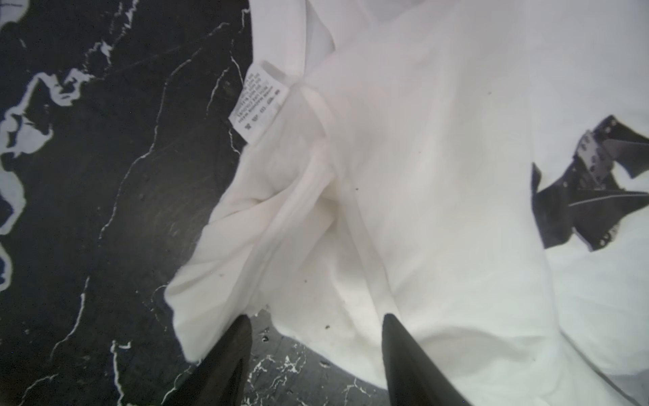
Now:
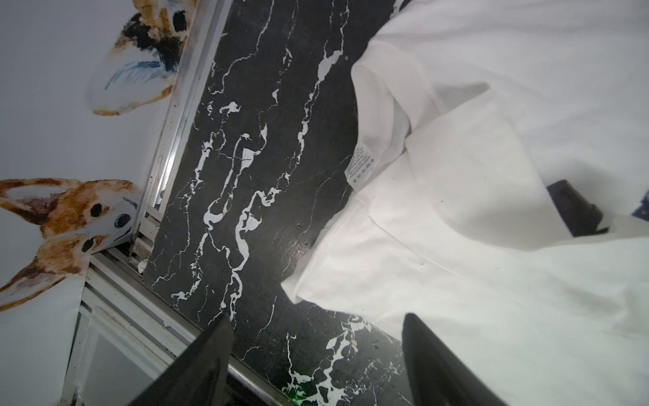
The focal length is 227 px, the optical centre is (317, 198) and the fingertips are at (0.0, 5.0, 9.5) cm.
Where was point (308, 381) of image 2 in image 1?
out of view
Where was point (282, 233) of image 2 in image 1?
[96, 160]
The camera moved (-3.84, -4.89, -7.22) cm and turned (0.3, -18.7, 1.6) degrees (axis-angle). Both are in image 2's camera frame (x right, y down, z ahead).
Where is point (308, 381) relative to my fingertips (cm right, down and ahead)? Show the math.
Same point in image 1: out of view, so can't triangulate
Depth by eye: about 24.0 cm
Right of the camera: about -0.9 cm
Down from the camera: about 18.2 cm
From the fingertips = (right, down, depth) - fingertips = (-0.9, 18.2, 24.0) - (0.0, 5.0, 9.5) = (-0.9, 13.2, 14.5) cm
Between the fingers? no
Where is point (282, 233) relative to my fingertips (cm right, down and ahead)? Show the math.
Same point in image 1: (96, 160)
Lens distortion: small
Without the rotation = (96, 160) rotated by (-0.3, 18.7, -1.6) degrees = (208, 173)
Parallax in x = 208 - 282 = -74 px
Pixels from centre = 208 - 317 = -109 px
Depth = (focal length * move right - pixels from centre * move ahead) / parallax = (227 * (-3.84) - (-109) * (-7.22)) / (-74) = (-871.68 - 786.98) / (-74) = -1658.66 / (-74) = 22.4 cm
Right of the camera: about -3.5 cm
Down from the camera: about 3.3 cm
From the fingertips = (right, down, depth) - fingertips = (-3.5, 3.3, 22.4) - (0.0, 5.0, 9.5) = (-3.5, -1.7, 12.9) cm
Between the fingers? no
